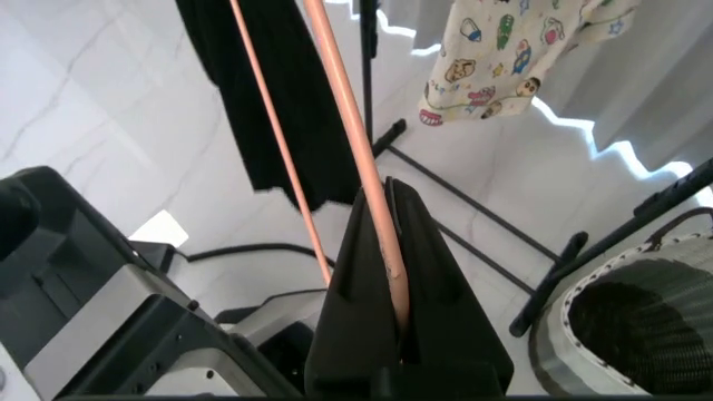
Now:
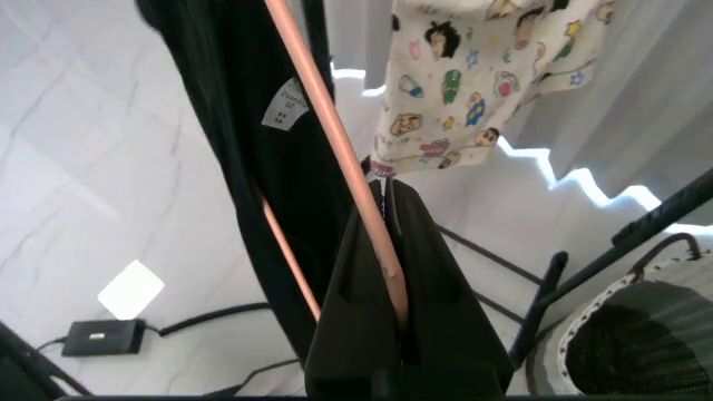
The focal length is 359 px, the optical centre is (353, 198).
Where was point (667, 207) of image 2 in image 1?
[695, 174]
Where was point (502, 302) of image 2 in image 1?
[515, 272]
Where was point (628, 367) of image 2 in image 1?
[633, 347]
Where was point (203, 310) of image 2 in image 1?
[228, 243]
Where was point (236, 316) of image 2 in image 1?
[258, 253]
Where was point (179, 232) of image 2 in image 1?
[213, 170]
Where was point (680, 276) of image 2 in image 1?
[699, 258]
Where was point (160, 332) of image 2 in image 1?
[188, 258]
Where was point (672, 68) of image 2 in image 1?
out of view
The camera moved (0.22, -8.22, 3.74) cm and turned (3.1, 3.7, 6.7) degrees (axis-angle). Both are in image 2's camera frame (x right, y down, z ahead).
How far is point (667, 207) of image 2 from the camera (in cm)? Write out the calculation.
Same point in image 1: (695, 174)
Lens distortion: too large to triangulate
Depth ≈ 55.2 cm
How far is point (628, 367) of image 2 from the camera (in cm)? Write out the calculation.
Same point in image 1: (633, 347)
Lens distortion: too large to triangulate
Depth ≈ 91.8 cm
